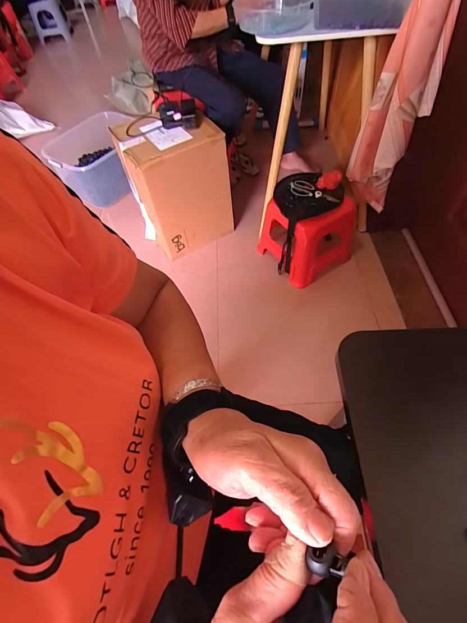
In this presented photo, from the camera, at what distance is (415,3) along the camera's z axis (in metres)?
0.769

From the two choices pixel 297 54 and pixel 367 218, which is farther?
pixel 367 218

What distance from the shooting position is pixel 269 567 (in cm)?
17.1

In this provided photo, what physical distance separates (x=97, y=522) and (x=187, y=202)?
1224 mm

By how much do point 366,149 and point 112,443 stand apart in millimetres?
1279

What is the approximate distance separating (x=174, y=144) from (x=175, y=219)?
276 mm

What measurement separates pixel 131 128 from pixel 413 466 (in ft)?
4.584

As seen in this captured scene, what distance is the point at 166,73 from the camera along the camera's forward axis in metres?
1.323

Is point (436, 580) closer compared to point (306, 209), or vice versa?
point (436, 580)

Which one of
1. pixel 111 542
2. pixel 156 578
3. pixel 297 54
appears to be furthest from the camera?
pixel 297 54

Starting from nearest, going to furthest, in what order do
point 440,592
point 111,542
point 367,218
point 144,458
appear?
point 111,542, point 144,458, point 440,592, point 367,218

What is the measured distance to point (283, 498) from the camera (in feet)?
0.560

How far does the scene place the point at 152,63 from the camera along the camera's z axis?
50.99 inches

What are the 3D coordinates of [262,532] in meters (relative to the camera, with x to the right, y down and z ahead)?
(0.020, 0.147, 0.209)

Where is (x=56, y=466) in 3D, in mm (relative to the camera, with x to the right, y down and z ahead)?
(-104, 91, 185)

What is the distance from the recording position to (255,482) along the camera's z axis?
17.5 centimetres

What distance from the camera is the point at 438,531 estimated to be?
17.92 inches

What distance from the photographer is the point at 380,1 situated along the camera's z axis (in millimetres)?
986

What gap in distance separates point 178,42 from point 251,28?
37.2cm

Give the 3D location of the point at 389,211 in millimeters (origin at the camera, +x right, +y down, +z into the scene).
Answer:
(694, -446, 1399)

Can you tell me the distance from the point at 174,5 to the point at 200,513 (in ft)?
4.993

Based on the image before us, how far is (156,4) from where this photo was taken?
1.130 metres

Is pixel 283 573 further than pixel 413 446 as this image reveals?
No
